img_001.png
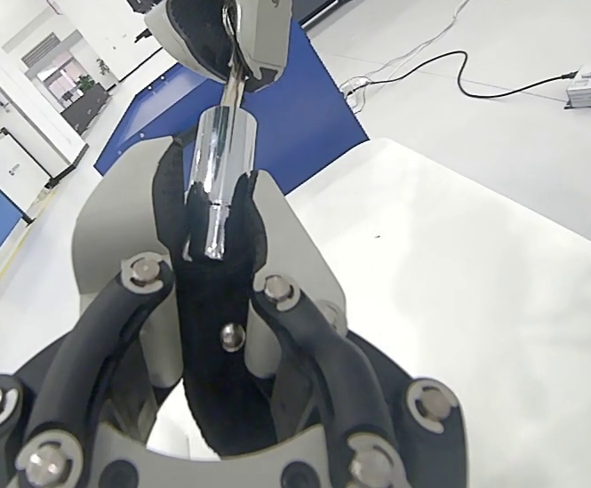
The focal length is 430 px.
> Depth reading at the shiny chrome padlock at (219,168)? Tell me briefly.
Looks like 12 centimeters.
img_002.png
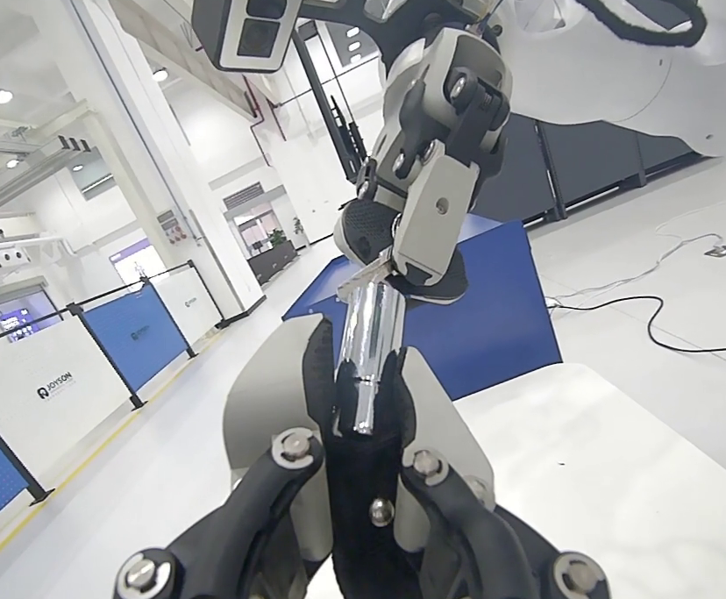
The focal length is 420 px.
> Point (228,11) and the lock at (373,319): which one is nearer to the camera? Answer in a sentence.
Pretty sure it's the lock at (373,319).
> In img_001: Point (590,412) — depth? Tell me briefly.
29 centimeters.
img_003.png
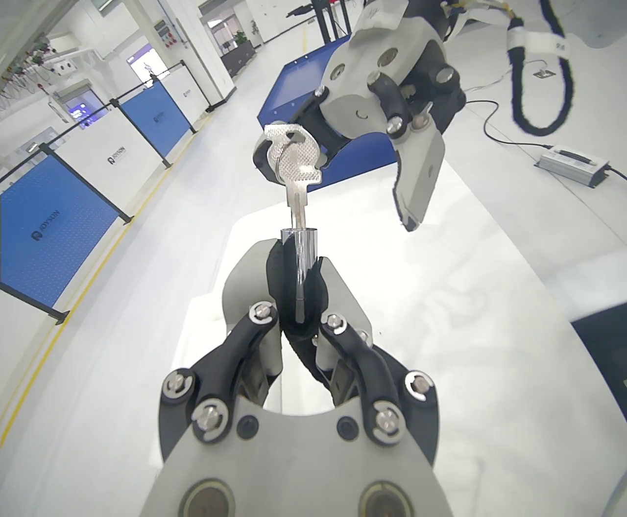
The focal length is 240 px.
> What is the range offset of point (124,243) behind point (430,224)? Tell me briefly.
By about 229 centimeters.
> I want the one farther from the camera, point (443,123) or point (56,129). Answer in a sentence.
My answer is point (56,129).
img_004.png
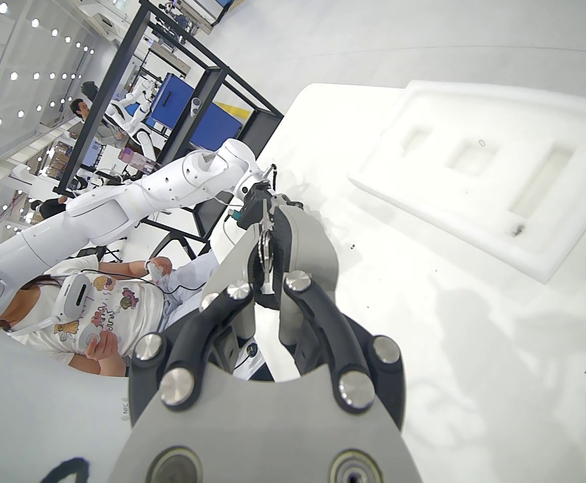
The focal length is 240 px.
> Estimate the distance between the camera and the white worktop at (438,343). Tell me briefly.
Depth: 32 centimeters.
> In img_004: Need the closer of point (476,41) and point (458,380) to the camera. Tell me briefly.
point (458,380)
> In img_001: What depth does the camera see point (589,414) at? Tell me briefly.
Looks like 29 centimeters.
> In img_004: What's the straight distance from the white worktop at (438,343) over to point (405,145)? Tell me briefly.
Best guess: 30 centimeters.
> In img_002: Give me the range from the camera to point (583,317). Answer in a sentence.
The depth is 208 centimeters.
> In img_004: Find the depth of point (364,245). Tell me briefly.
Depth: 43 centimeters.
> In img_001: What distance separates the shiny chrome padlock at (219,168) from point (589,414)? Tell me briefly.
About 28 centimeters, straight-line.
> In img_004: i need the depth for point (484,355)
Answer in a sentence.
The camera is 29 centimeters from point (484,355).
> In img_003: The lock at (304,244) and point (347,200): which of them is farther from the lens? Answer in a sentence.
Point (347,200) sits farther back.
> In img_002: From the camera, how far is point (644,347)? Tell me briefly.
About 161 centimeters.
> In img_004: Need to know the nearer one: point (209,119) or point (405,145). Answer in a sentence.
Point (405,145) is closer to the camera.
